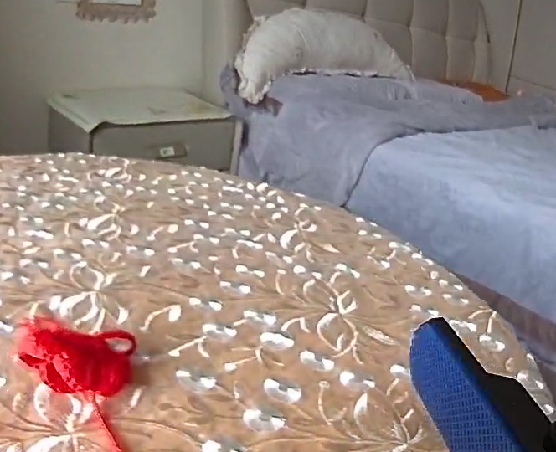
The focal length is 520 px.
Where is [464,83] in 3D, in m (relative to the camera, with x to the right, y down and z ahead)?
(0.982, -0.710, 2.481)

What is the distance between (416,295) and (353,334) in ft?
0.332

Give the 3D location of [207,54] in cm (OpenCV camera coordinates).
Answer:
(-22.5, -56.5, 163.1)

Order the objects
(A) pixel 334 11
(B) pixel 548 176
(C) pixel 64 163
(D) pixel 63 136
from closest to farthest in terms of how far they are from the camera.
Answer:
(C) pixel 64 163
(B) pixel 548 176
(D) pixel 63 136
(A) pixel 334 11

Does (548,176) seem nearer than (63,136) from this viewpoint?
Yes

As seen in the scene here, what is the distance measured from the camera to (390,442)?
0.299 meters

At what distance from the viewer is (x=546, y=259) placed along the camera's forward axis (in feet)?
2.932

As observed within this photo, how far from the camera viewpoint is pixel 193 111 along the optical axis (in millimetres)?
1445

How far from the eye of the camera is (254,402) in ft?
1.044

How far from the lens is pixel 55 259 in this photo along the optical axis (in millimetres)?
427

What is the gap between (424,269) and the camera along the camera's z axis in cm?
52.9

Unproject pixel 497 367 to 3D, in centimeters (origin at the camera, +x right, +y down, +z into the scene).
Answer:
(18.1, 11.5, 38.2)

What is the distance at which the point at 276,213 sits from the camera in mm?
603

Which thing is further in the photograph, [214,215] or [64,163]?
[64,163]

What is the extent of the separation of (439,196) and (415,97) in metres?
0.771

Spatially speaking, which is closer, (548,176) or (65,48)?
(548,176)

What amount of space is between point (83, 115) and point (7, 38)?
1.181 ft

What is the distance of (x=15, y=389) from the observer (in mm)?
278

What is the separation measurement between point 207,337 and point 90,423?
0.118 m

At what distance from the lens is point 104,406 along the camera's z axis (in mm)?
287

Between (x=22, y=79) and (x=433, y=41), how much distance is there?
75.03 inches

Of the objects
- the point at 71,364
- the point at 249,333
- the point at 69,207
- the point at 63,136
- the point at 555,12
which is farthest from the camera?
the point at 555,12

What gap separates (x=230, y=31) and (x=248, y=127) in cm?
33.6
